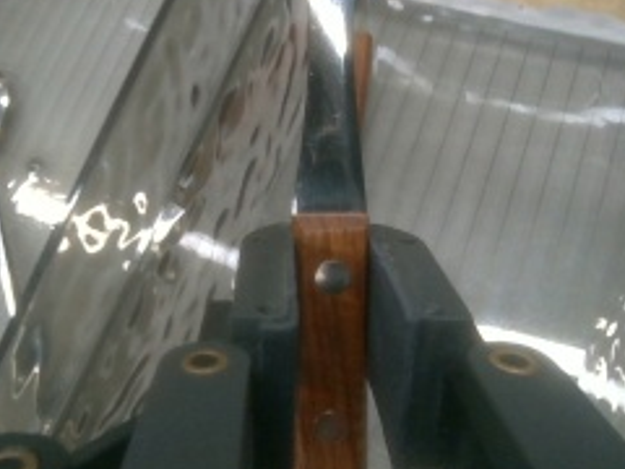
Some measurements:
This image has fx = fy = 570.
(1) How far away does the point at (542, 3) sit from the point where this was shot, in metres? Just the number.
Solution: 0.24
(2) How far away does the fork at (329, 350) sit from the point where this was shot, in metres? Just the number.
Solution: 0.09
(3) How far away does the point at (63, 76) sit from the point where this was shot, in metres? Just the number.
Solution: 0.26
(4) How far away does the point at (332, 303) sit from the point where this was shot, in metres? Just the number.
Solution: 0.09
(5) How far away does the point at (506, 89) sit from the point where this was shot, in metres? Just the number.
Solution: 0.24
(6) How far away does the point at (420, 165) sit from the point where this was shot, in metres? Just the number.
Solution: 0.23
